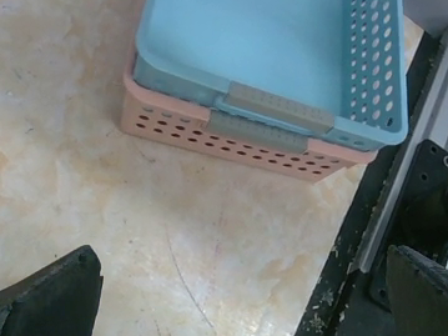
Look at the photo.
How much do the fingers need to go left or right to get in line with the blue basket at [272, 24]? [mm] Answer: right 26 mm
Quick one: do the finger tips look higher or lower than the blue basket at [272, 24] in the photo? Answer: lower
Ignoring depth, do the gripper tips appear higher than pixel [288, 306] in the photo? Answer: yes
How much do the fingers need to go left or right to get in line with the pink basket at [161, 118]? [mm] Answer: left 60 mm
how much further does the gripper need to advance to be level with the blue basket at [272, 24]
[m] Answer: 0.350 m
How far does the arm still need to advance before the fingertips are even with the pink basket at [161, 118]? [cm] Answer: 19.0 cm
